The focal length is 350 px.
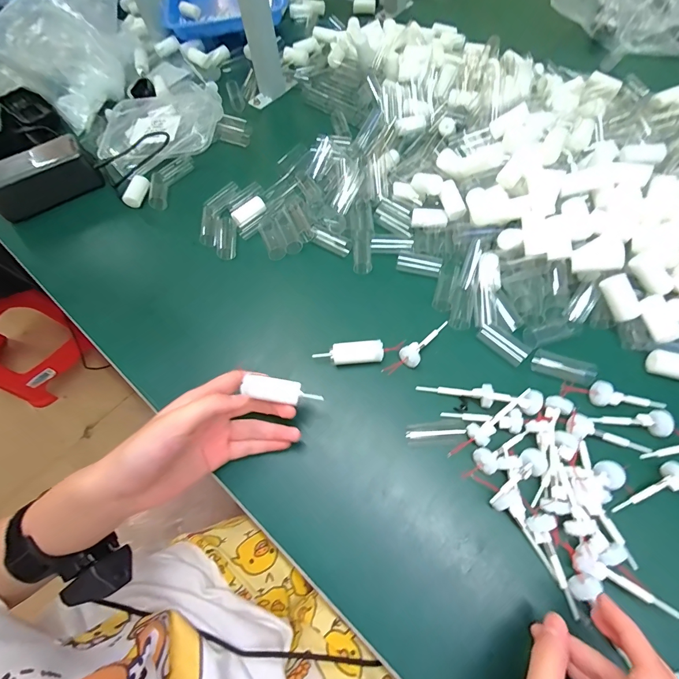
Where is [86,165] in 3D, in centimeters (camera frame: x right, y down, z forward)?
(-33.5, -23.1, 46.4)

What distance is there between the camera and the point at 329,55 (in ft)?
1.837

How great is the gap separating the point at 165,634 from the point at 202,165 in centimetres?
54.4

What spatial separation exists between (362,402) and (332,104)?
0.464m

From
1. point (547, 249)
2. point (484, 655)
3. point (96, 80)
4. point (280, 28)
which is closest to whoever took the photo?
point (484, 655)

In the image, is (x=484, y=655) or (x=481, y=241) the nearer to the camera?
(x=484, y=655)

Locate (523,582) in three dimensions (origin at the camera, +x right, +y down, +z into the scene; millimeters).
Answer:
(139, 183, 263)

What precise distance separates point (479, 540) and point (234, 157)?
543mm

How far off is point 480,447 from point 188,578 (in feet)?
1.200

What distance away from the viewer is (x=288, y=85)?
0.590 m

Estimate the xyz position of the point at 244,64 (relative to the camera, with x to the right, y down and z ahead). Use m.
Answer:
(-0.163, -0.471, 0.599)

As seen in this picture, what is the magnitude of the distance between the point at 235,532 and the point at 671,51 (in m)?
1.000

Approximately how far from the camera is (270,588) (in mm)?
425

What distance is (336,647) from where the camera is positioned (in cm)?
35.7

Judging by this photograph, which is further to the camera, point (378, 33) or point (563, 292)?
point (378, 33)

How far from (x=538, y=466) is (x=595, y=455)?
2.04 inches

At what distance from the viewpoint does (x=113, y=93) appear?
572 mm

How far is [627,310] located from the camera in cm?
32.8

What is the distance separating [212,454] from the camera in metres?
0.298

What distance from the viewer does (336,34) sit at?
2.083 ft

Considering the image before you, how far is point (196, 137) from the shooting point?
494 mm

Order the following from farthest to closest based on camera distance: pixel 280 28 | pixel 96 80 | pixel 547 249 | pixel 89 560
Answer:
pixel 280 28 → pixel 96 80 → pixel 547 249 → pixel 89 560
